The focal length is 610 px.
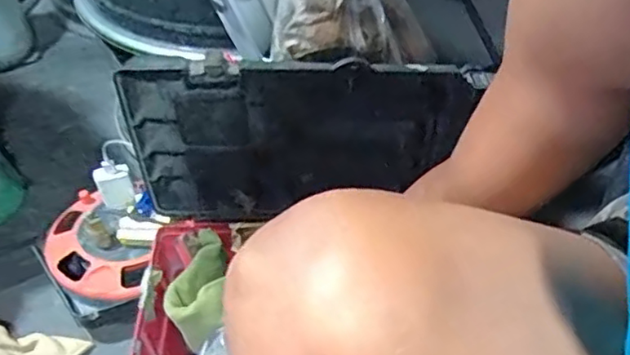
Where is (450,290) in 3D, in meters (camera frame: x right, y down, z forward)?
(0.052, 0.043, 0.221)

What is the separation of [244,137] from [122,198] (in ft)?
0.847

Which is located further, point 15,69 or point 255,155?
point 15,69

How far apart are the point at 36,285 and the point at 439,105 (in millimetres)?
602

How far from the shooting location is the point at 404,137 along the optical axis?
0.655 metres

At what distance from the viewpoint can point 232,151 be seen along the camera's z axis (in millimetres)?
661

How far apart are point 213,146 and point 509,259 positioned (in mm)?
453

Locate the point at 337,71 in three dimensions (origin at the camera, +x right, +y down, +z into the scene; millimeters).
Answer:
(24, -95, 577)

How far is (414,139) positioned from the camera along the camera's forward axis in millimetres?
658

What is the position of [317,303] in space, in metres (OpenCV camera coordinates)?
(0.001, 0.045, 0.213)

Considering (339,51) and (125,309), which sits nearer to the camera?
(339,51)

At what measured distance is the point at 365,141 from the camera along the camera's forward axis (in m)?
0.655

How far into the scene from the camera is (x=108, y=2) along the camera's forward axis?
91.4 cm

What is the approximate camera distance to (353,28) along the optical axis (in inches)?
24.03

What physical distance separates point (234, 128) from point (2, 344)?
0.407 m

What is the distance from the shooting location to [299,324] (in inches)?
8.34

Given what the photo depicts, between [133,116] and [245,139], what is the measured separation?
10.8 centimetres

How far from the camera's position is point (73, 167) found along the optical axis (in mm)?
1106

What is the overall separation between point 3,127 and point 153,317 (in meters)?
0.637

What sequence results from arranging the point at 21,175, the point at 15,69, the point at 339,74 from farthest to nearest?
the point at 15,69, the point at 21,175, the point at 339,74

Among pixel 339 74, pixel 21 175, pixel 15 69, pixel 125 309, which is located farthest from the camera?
pixel 15 69

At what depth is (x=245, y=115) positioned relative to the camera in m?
0.624

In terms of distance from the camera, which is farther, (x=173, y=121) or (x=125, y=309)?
(x=125, y=309)
